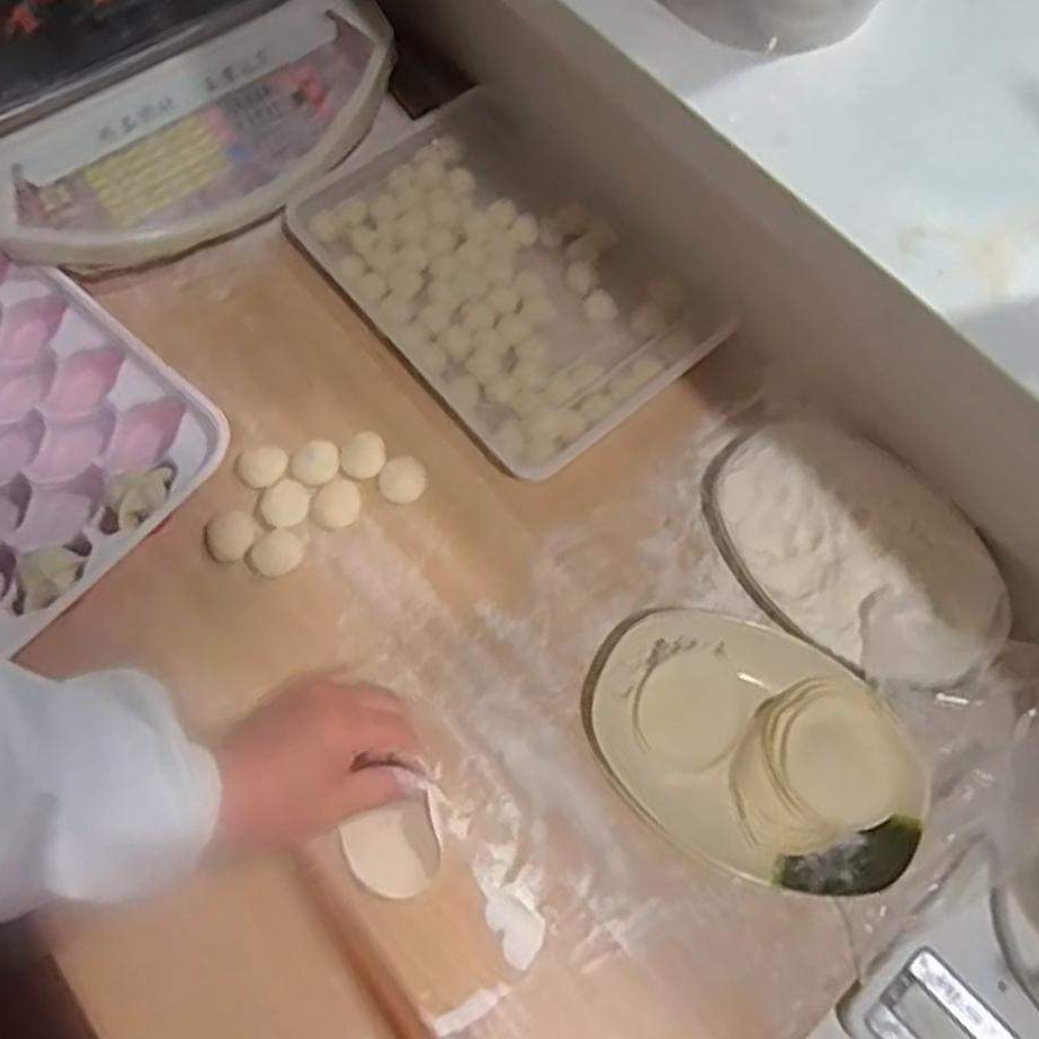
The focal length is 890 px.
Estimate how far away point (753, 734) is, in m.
0.511
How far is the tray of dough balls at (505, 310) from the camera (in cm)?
66.2
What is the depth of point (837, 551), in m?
0.549
